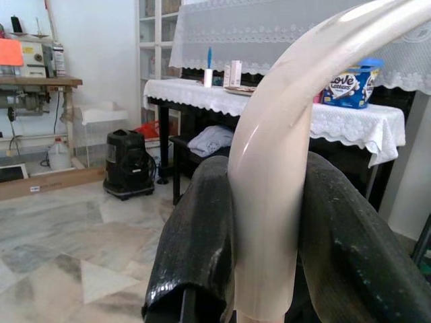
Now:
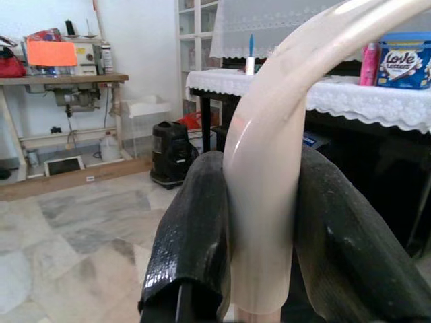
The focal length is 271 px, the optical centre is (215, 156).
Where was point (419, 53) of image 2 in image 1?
[357, 76]
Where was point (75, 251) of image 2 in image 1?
[11, 270]
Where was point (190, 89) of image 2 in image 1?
[148, 98]
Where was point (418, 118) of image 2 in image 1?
[357, 135]
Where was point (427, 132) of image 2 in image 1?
[365, 147]
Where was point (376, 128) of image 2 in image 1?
[322, 142]
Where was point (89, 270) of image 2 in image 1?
[26, 291]
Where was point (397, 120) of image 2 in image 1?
[340, 135]
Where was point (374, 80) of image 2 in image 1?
[321, 98]
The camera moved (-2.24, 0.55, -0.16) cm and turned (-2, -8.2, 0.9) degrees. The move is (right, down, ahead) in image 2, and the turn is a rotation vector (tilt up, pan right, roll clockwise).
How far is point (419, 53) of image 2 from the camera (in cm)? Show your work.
In image 1: (357, 76)
Lens distortion: small
With the camera's turn undone = (357, 76) rotated by (2, 8.2, -0.9) degrees = (411, 55)
Parallax in x = 411 - 419 = -8 px, too small to triangulate
Depth ≈ 83.6 cm
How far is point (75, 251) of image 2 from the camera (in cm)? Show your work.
In image 1: (11, 270)
Lens distortion: small
With the camera's turn undone = (11, 270) rotated by (2, 8.2, -0.9) degrees = (70, 252)
Parallax in x = 70 - 75 = -5 px, too small to triangulate
Depth ≈ 121.2 cm
